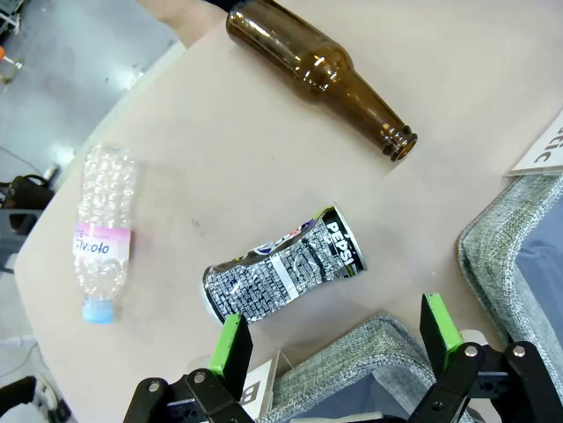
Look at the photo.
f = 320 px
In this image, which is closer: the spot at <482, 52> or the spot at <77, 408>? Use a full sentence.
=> Between the spot at <482, 52> and the spot at <77, 408>, the one that comes first in depth is the spot at <482, 52>.
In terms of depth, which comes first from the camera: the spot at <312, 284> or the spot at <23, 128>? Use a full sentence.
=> Between the spot at <312, 284> and the spot at <23, 128>, the lens is nearest to the spot at <312, 284>.
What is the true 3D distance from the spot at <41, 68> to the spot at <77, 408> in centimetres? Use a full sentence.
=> The distance from the spot at <41, 68> to the spot at <77, 408> is 192.9 cm.
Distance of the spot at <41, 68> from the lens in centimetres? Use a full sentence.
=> The range from the camera to the spot at <41, 68> is 128.2 cm.
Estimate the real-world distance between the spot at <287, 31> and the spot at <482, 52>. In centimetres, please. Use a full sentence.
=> The spot at <287, 31> and the spot at <482, 52> sit about 18.2 cm from each other.
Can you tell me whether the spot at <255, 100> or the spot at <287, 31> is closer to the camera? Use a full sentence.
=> Of the spot at <287, 31> and the spot at <255, 100>, the one nearer the lens is the spot at <287, 31>.
